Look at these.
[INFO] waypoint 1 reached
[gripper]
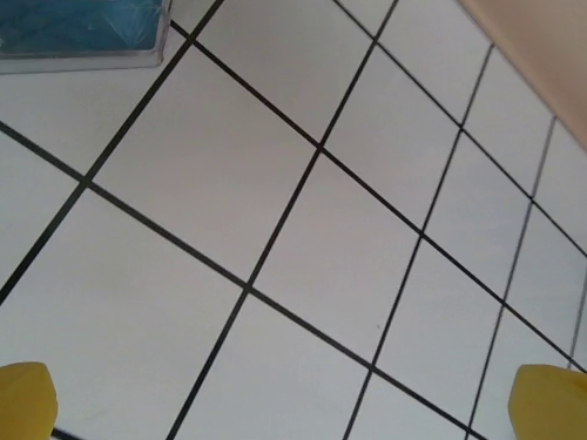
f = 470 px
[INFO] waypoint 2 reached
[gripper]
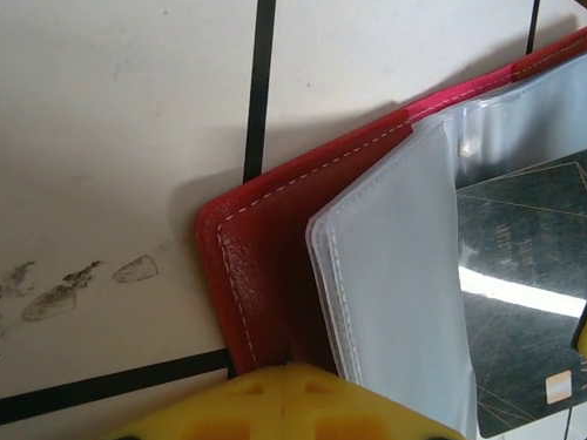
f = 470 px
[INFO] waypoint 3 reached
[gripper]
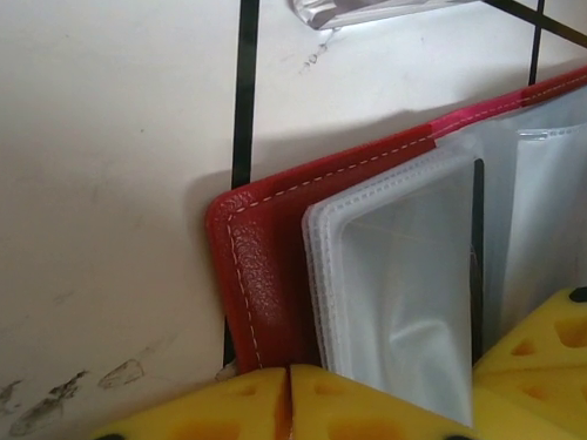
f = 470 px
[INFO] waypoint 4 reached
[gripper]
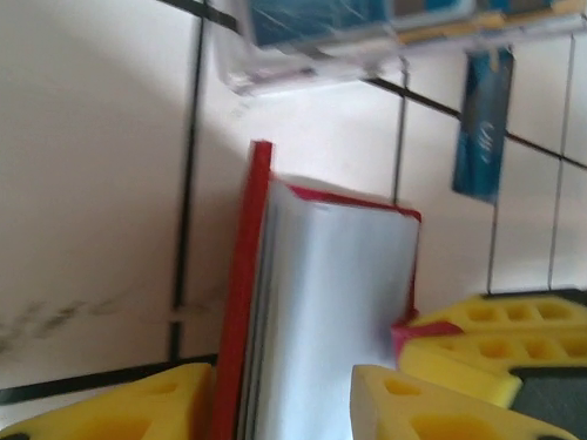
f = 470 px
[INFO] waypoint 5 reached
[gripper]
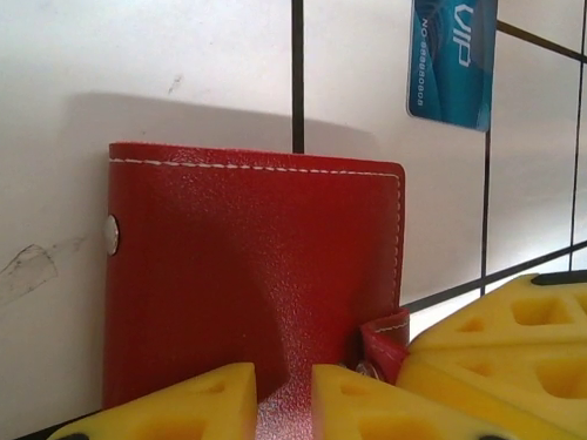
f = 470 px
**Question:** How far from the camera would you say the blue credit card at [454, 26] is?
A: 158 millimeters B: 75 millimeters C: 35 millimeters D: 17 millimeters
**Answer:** A

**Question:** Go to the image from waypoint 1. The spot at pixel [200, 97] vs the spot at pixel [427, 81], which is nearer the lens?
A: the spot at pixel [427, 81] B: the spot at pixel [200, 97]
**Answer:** B

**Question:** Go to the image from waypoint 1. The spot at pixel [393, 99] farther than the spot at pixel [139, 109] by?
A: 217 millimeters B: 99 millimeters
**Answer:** B

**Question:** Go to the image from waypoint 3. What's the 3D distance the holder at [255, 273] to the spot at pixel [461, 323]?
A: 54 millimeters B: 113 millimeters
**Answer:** A

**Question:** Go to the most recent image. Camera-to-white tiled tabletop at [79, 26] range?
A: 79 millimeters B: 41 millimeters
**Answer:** A

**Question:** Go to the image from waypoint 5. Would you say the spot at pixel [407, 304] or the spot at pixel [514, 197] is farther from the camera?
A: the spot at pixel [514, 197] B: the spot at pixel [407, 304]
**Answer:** A

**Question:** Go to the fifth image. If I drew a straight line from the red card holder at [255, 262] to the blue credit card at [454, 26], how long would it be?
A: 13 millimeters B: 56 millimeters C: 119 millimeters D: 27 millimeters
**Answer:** C

